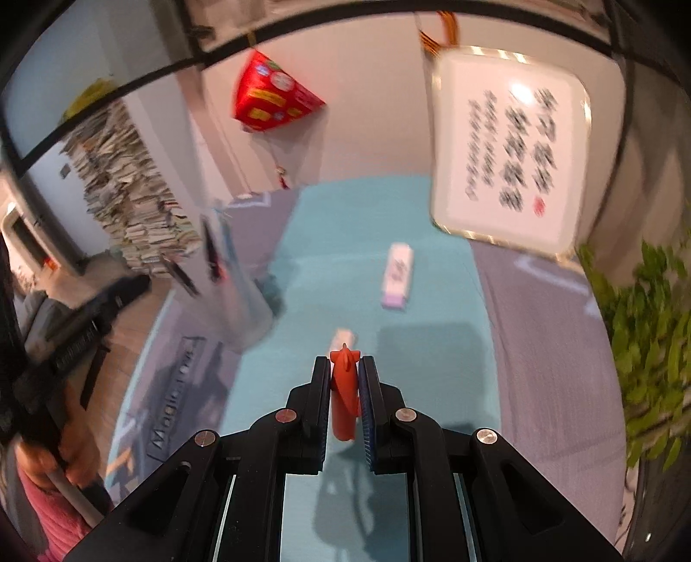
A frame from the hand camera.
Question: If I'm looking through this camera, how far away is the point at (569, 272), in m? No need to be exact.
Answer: The point at (569, 272) sits 0.23 m from the camera.

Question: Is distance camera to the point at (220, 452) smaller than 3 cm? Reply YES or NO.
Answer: NO

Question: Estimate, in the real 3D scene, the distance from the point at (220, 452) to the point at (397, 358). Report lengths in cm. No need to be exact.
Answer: The vector from the point at (220, 452) to the point at (397, 358) has a length of 19 cm.

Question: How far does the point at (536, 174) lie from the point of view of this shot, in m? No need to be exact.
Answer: The estimated depth of the point at (536, 174) from the camera is 0.22 m.

